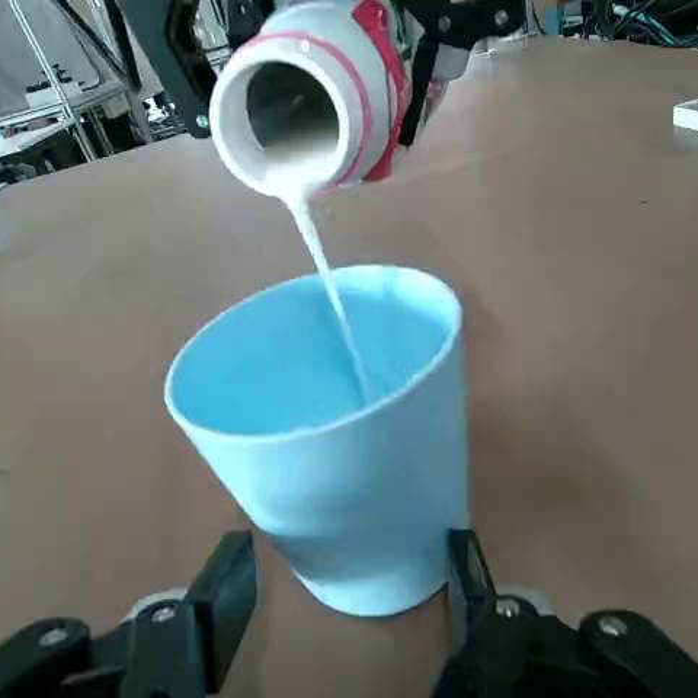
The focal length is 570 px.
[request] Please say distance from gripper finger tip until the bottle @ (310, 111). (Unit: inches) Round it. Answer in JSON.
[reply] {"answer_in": 5}
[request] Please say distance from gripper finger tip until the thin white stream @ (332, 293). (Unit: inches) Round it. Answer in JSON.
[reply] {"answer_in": 3}
